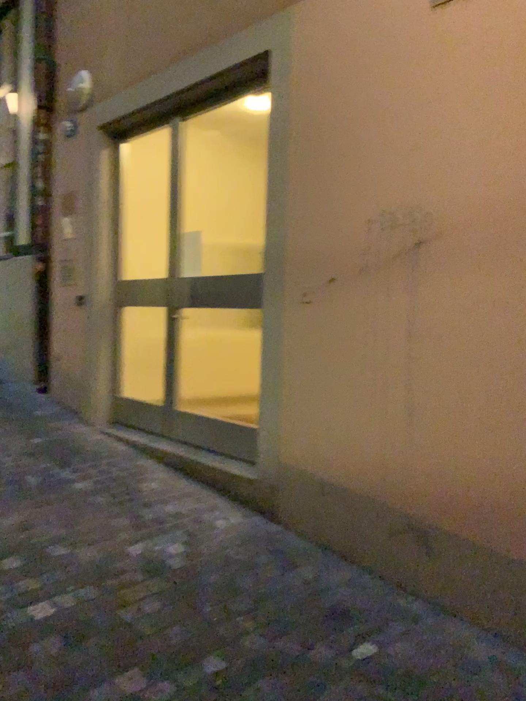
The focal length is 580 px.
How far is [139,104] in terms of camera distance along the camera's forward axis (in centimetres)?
405

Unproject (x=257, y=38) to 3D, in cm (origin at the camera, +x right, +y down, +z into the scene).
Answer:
(-2, -167, 320)

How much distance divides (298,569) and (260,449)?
0.62 metres

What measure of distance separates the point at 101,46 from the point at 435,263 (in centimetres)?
325

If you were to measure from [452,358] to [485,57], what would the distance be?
1131 mm

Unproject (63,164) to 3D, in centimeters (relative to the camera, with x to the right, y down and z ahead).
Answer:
(-148, -133, 436)

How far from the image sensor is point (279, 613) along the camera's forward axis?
2.18m

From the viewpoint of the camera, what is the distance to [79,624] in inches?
78.8

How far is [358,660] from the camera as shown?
1.94m

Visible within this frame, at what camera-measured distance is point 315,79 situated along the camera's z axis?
282 cm

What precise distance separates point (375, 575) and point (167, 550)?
2.98ft

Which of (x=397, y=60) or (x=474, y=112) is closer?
(x=474, y=112)

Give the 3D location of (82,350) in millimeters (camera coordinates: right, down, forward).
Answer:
(-1349, 58, 4383)

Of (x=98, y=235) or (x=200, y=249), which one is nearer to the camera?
(x=200, y=249)

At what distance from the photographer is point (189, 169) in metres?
3.90

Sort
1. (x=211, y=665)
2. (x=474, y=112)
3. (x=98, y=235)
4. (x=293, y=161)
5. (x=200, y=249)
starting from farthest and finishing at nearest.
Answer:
(x=98, y=235)
(x=200, y=249)
(x=293, y=161)
(x=474, y=112)
(x=211, y=665)

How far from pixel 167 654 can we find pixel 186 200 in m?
2.83

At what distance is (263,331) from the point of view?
115 inches

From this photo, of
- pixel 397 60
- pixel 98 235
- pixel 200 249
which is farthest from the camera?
pixel 98 235

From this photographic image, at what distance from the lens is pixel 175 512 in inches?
117

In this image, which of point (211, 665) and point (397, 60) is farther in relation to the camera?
point (397, 60)

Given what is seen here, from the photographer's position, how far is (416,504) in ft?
7.68

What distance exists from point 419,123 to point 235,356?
1714mm
